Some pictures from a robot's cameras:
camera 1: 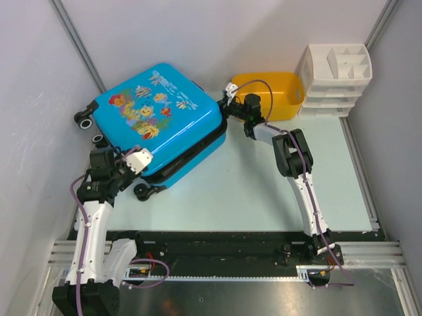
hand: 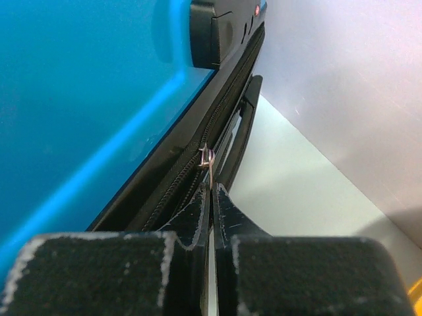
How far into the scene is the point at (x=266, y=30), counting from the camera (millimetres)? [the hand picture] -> 344 millimetres
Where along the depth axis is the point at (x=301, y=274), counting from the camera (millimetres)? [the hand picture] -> 31 millimetres
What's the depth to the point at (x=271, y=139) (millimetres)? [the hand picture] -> 336 millimetres
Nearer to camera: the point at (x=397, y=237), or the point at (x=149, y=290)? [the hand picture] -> the point at (x=149, y=290)
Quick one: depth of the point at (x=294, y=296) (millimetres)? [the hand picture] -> 30 millimetres
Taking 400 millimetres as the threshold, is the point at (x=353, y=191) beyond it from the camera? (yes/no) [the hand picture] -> no
